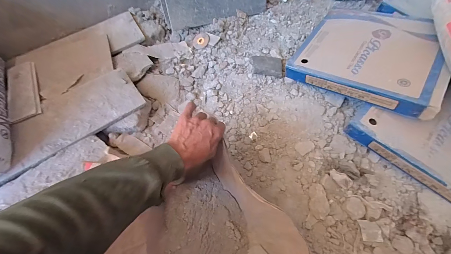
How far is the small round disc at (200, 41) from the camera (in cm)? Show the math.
Edge pixels: (192, 41), (209, 41)
Real size ≈ 7.1 cm
Size in pixels = 209 − 192 = 17 px
Focal length ≈ 220 px
Depth = focal length × real size ÷ size in pixels = 220 × 7.1 ÷ 17 = 91.9 cm
